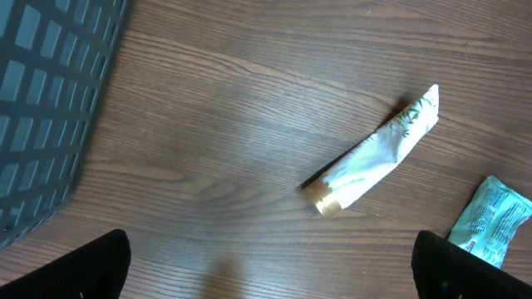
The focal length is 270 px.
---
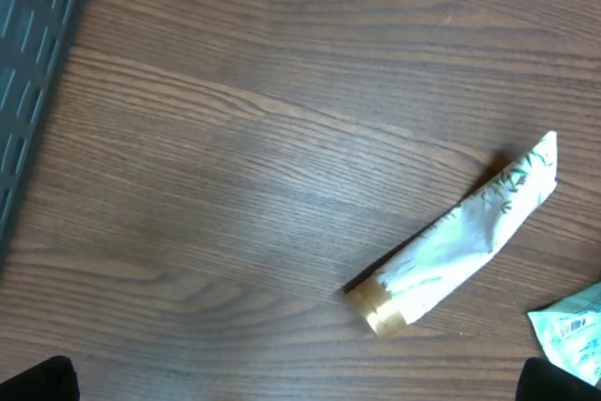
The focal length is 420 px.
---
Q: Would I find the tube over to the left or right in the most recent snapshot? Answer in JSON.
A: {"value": "right"}
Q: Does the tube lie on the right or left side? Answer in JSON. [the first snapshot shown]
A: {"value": "right"}
